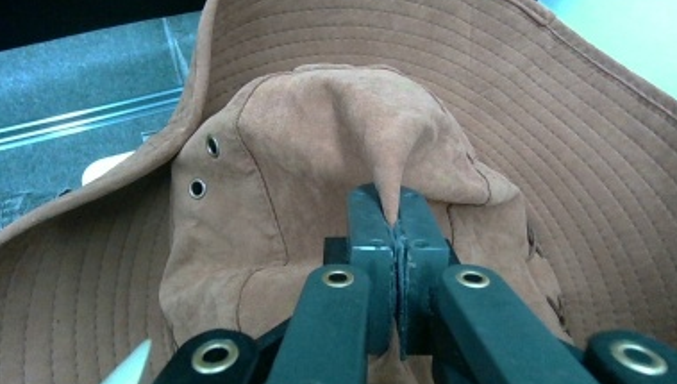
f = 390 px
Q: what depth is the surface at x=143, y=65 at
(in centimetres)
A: Approx. 134.2 cm
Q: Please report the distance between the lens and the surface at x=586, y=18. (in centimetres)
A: Approx. 134.0 cm
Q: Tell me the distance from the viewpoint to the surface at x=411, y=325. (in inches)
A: Approx. 3.2 in
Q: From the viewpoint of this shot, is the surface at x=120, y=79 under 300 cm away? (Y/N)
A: Y
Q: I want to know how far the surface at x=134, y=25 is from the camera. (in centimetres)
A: Approx. 143.4 cm
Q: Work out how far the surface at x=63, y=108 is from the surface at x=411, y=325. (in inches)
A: Approx. 58.3 in
